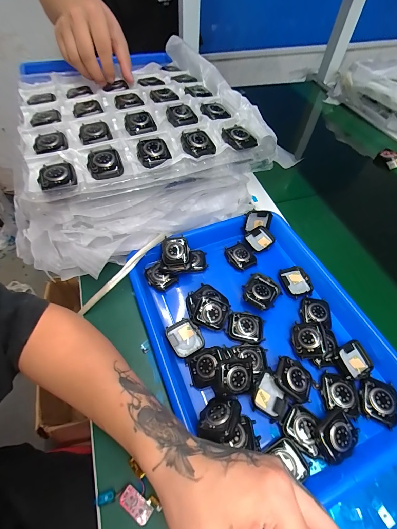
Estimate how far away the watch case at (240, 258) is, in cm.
39.2
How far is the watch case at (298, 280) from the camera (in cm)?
36.9
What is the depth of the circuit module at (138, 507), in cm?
23.9
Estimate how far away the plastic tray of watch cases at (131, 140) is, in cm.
39.3
